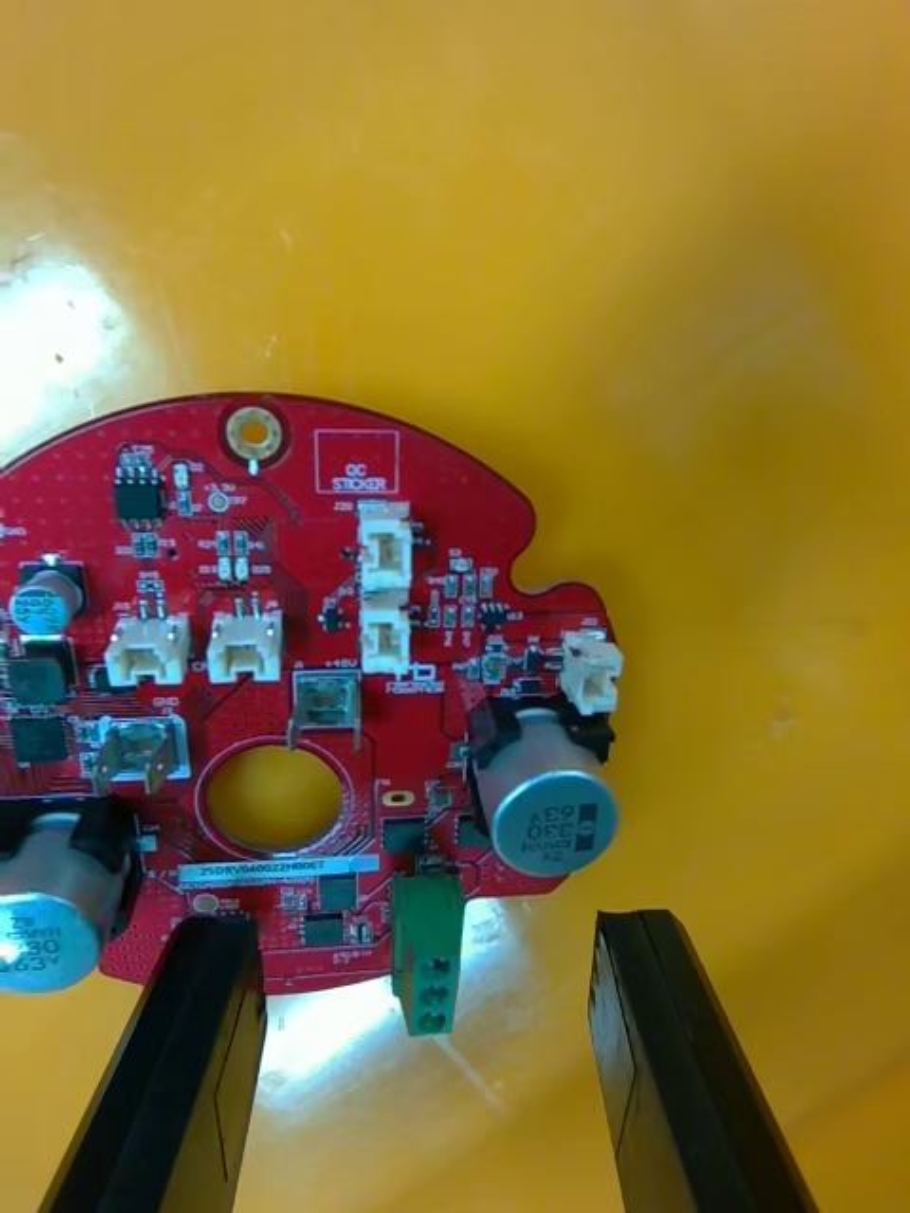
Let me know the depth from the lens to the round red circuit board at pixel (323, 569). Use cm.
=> 9.0 cm
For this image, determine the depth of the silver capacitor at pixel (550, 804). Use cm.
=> 8.7 cm
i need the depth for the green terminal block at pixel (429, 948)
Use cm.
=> 10.2 cm
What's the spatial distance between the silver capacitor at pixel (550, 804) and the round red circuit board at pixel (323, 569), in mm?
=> 39 mm
